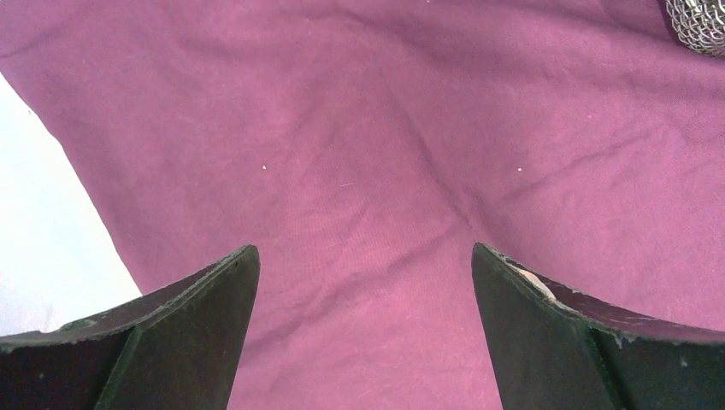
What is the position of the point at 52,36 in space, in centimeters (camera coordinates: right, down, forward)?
(-24.2, -13.0, 28.1)

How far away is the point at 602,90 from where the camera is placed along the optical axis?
9.43 inches

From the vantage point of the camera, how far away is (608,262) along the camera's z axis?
0.862ft

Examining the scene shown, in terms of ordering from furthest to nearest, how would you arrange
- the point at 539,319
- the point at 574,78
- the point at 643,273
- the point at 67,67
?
the point at 67,67
the point at 643,273
the point at 574,78
the point at 539,319

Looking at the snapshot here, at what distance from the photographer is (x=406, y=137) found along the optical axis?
0.863 ft

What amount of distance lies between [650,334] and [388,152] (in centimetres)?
21.6

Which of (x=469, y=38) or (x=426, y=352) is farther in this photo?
(x=426, y=352)

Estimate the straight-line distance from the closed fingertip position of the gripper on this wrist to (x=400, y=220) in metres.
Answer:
0.13

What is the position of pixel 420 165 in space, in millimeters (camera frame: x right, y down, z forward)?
(37, -29, 266)

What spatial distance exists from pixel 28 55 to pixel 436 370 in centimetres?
40.7

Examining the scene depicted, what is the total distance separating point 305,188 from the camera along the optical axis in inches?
11.05

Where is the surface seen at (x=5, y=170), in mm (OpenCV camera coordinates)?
(-291, -29, 294)

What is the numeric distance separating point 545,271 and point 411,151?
132 millimetres

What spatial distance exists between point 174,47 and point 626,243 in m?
0.36

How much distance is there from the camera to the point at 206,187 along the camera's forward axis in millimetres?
291

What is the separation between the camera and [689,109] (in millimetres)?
236

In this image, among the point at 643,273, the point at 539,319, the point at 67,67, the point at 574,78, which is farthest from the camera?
the point at 67,67

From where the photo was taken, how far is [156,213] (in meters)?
0.30

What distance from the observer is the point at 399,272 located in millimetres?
285

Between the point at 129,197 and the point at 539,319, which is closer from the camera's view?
the point at 539,319

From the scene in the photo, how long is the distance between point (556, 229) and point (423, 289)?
106 millimetres

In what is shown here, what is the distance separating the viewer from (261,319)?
12.17 inches

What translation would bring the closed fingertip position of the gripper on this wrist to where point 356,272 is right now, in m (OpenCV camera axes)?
(-0.007, 0.034, 0.140)

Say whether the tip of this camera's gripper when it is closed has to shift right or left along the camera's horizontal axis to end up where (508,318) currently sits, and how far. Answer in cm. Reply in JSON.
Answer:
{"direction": "right", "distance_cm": 4.3}

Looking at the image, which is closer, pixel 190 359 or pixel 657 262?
pixel 190 359

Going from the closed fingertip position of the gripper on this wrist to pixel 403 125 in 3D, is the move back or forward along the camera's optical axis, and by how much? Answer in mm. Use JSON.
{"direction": "forward", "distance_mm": 112}
